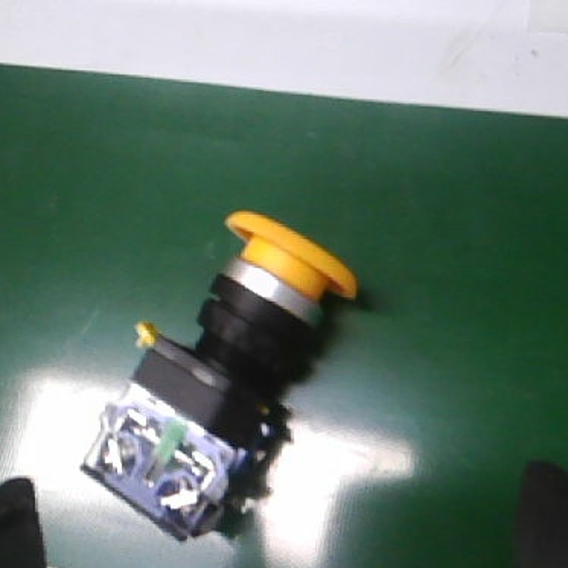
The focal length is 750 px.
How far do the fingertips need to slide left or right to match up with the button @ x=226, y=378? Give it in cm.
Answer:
1.5cm to the left.
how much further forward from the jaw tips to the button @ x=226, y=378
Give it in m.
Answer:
About 0.064m.
